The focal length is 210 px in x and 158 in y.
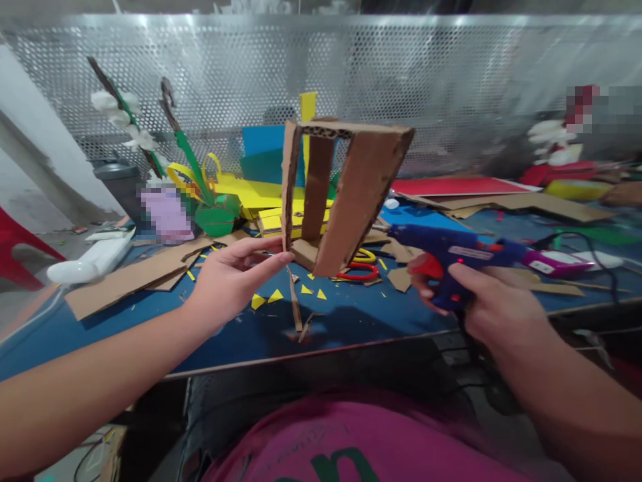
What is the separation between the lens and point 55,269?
0.833ft

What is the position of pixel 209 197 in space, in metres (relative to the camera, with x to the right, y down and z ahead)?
(-0.219, -0.115, 0.384)

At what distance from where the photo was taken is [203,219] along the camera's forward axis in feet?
1.30

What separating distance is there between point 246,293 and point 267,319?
0.10 meters

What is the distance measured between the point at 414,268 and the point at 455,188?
0.55m

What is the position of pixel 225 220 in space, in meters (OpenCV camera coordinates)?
(-0.198, -0.057, 0.412)

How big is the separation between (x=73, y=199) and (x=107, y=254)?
1.47 m

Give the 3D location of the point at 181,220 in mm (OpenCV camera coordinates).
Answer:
(-290, -57, 395)

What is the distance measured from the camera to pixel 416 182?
2.216ft

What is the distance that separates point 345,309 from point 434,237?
18.1 cm

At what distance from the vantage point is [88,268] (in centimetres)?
26.1

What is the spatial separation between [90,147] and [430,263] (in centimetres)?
66.6

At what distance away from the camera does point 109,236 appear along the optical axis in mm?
372

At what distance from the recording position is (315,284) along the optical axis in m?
0.34

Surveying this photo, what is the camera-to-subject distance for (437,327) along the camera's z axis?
1.023ft

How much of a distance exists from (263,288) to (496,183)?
741 millimetres

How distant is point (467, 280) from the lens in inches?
7.95

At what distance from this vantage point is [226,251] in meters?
0.23
